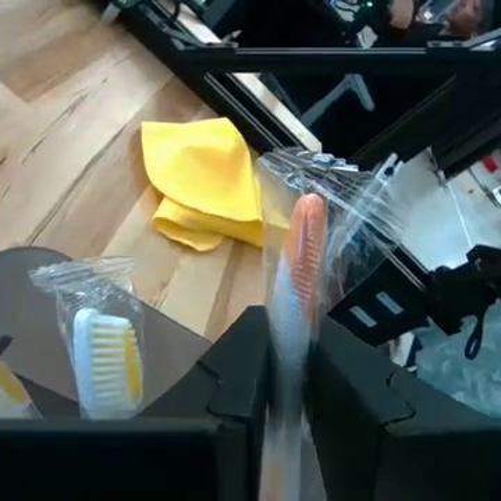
the yellow cloth seen at (198, 164) forward offset from the fingertips along the approach axis ... 0.279 metres
the yellow cloth seen at (198, 164) side relative to gripper (left/right) ... left
